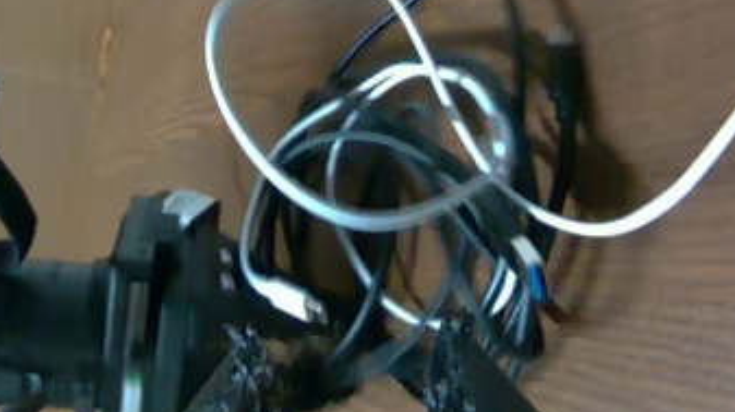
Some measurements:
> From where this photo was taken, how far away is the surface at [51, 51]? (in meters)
0.903 meters
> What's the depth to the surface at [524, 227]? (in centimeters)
22.5 centimeters
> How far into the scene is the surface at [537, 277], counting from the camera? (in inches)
8.6 inches
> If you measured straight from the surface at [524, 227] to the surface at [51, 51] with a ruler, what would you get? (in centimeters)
85.1 centimeters
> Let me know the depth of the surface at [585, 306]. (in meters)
0.214 meters
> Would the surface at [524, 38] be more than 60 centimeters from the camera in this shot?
no
